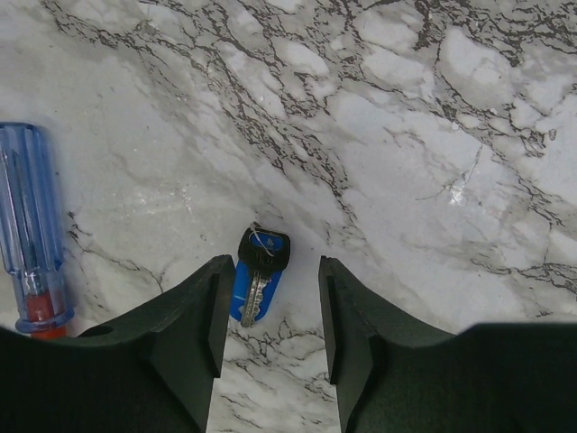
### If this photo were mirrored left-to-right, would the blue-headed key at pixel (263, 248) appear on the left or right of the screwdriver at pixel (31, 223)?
left

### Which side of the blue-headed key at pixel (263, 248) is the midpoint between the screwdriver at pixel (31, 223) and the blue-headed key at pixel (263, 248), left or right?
left

